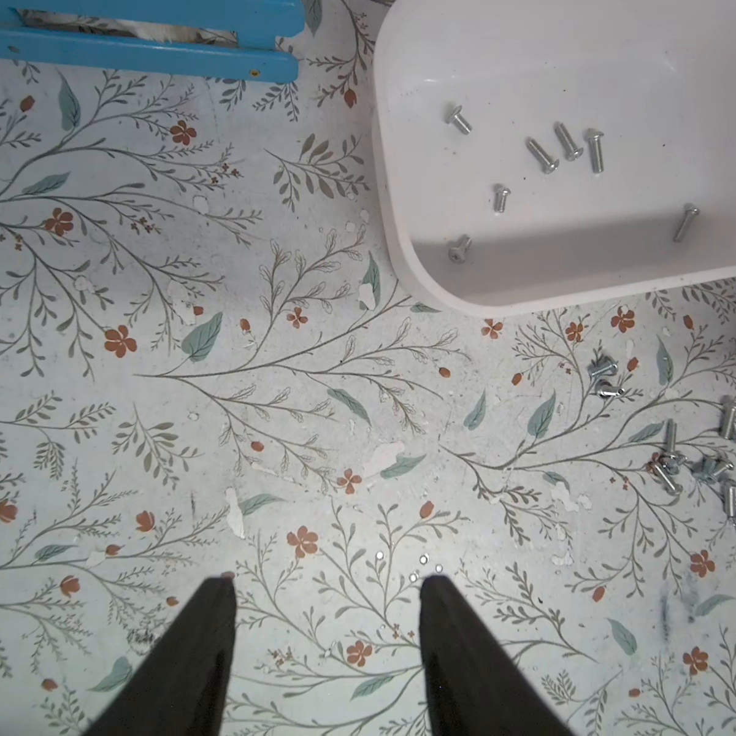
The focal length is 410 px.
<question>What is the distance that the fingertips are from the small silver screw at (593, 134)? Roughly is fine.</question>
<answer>approx 12 in</answer>
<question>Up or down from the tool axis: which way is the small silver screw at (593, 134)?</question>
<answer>up</answer>
